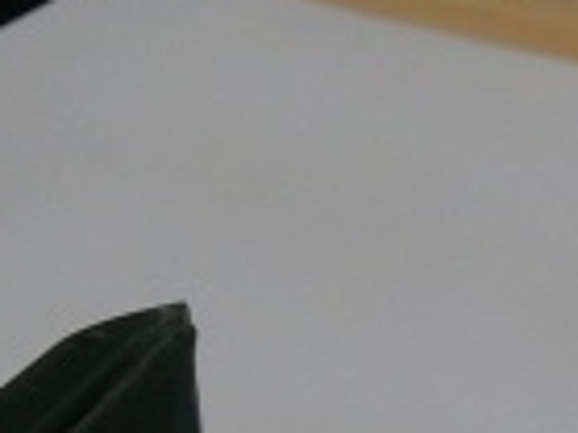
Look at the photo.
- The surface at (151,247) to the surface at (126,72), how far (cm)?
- approx. 15.8 cm
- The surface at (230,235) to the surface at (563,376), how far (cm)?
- approx. 15.9 cm
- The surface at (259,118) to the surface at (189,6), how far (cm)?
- approx. 14.8 cm
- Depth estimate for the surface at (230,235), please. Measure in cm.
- approx. 38.8 cm
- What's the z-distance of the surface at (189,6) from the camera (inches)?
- approx. 22.6 in
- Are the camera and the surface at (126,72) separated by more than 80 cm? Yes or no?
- no
